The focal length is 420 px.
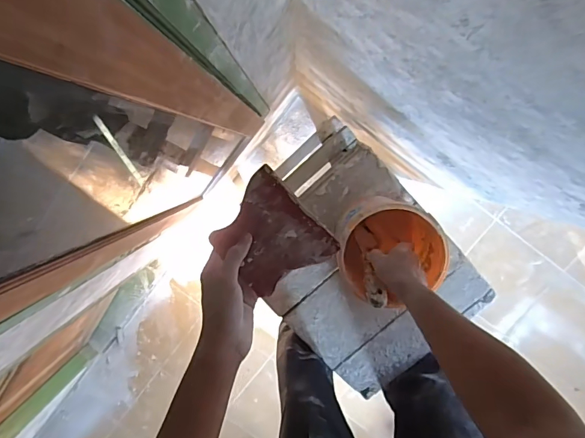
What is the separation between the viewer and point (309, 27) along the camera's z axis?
76.4cm

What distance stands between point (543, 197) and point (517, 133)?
0.234 metres

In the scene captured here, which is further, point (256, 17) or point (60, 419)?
point (60, 419)

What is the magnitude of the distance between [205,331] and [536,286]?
2055 mm

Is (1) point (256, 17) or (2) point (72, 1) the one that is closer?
(2) point (72, 1)

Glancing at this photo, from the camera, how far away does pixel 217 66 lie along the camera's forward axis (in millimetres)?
585

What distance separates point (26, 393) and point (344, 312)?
1.318 m

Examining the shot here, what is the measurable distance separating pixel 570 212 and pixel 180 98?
2.085 feet

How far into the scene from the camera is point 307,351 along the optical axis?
863 millimetres

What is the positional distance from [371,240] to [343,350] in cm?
24.7

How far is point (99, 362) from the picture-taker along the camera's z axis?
205.0 cm

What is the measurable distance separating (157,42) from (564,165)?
50.8 centimetres

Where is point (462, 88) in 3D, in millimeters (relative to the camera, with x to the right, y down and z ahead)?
(220, -170, 550)

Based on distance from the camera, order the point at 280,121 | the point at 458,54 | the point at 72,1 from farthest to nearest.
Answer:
1. the point at 280,121
2. the point at 458,54
3. the point at 72,1

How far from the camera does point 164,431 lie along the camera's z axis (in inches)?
14.68

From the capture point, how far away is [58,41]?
261mm

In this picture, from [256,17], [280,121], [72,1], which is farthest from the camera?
[280,121]

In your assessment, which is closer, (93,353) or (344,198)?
(344,198)

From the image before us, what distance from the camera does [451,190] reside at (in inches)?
75.27

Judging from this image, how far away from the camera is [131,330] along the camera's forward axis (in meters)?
2.034

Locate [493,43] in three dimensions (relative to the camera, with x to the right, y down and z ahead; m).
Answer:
(0.192, -0.169, 0.407)

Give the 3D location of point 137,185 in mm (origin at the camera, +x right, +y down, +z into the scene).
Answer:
(-701, -152, 1825)

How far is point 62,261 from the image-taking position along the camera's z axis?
561 millimetres
